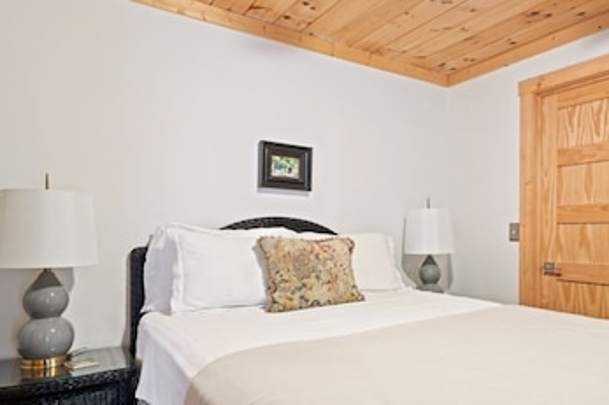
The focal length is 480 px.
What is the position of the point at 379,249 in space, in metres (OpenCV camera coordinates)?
(0.46, 0.28, 2.77)

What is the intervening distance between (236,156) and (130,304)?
948mm

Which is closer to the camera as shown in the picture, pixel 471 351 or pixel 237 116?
pixel 471 351

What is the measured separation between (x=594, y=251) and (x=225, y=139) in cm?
222

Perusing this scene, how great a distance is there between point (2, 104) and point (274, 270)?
4.42ft

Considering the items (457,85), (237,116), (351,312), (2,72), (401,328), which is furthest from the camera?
(457,85)

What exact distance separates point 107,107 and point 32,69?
0.31 meters

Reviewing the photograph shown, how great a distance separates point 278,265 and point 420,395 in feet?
4.48

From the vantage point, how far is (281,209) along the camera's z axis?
295cm

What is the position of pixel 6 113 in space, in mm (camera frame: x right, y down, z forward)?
(-1233, -365, 2405)

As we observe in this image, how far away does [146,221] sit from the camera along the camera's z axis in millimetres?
2608

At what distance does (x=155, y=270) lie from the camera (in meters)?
2.41

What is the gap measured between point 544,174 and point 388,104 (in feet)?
3.91

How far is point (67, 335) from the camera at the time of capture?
216 centimetres

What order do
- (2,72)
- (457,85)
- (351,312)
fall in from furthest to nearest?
(457,85), (2,72), (351,312)

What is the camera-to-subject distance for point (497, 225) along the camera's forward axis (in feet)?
10.4

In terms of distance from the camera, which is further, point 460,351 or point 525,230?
point 525,230

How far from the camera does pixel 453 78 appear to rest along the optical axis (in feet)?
11.9

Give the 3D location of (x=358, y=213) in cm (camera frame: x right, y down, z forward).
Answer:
(39, 8, 321)

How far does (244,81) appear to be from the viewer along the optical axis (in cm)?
292

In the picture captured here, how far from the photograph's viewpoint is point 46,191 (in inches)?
82.7

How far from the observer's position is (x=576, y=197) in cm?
265
